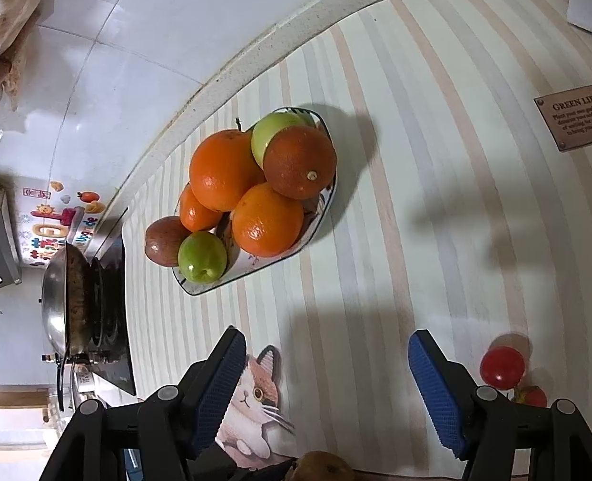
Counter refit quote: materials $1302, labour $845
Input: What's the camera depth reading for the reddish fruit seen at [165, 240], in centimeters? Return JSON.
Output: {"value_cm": 32.8}
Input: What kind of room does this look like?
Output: It looks like a kitchen, with a metal pan at the left and a tiled wall.
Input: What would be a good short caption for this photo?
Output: Robot gripper above a plate of fruit
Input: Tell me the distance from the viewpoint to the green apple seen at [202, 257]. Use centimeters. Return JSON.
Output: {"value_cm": 29.8}
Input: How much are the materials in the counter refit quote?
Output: The materials cost $1302.
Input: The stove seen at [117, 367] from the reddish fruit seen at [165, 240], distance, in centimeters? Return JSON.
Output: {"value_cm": 56.9}
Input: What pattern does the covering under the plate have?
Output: It has soft stripes in beige, grey and white.
